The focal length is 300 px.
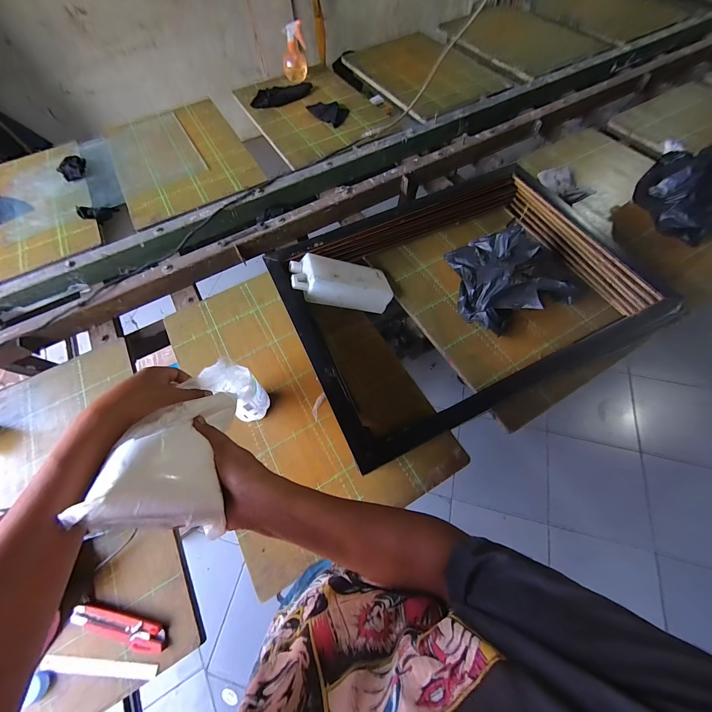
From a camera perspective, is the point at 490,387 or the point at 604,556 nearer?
the point at 490,387

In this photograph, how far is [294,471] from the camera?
0.529 m

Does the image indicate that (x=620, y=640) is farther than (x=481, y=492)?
No

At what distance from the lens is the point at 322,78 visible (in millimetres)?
1135

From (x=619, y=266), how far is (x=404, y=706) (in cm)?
72.8

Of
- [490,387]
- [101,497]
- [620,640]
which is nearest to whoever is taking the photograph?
[620,640]

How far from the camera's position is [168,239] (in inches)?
30.12

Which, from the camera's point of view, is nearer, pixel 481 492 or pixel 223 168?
pixel 223 168

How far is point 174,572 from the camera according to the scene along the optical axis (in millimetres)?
469

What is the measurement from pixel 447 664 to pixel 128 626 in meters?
0.476

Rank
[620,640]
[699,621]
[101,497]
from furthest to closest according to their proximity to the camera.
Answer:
1. [699,621]
2. [101,497]
3. [620,640]

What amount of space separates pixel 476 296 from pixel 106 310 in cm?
81.5

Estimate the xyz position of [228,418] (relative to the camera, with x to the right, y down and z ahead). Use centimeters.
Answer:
(-17.2, 8.5, 40.6)

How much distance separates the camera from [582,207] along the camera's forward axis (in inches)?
31.53

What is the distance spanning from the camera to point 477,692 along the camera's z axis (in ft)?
0.617

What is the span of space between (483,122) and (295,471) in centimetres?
129.0

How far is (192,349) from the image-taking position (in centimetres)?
64.8

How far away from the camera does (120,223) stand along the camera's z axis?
33.18 inches

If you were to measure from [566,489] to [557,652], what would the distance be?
58.72 inches

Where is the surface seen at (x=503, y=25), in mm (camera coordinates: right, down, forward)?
(656, -1470, 1338)

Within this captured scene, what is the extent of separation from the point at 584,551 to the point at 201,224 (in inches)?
76.92

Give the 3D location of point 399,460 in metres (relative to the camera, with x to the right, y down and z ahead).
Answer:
(0.075, 0.183, 0.526)

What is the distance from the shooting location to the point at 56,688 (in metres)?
0.410
